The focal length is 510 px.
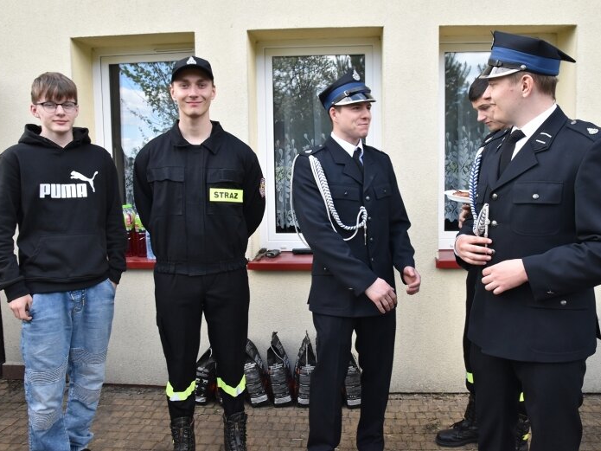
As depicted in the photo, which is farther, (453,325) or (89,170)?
(453,325)

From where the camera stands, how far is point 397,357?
12.9 ft

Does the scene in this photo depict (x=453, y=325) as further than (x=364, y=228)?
Yes

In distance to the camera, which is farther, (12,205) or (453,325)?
(453,325)

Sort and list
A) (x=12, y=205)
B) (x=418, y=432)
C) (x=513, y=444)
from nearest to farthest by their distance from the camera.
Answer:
1. (x=513, y=444)
2. (x=12, y=205)
3. (x=418, y=432)

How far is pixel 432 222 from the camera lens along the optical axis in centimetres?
382

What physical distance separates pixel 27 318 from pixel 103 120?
2.31 m

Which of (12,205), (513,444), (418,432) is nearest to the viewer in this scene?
(513,444)

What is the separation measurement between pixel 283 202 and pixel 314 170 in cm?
169

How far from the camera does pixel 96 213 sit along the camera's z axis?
2801mm

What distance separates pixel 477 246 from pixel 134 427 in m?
2.78

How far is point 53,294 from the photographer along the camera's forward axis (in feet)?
8.65

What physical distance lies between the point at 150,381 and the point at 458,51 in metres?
3.65

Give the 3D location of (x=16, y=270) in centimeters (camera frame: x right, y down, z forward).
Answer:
(-140, 22, 256)

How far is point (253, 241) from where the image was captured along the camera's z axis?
13.3 feet

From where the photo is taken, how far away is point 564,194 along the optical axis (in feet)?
5.68

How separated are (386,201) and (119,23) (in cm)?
256

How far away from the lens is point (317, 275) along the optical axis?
2.76 meters

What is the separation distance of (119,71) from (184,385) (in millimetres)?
2813

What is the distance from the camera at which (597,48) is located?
3.58 m

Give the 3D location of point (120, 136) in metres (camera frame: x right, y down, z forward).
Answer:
(-1.57, -0.78, 4.49)

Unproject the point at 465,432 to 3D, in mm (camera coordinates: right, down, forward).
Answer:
(1053, 1317, 3209)

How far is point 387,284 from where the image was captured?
2.64m
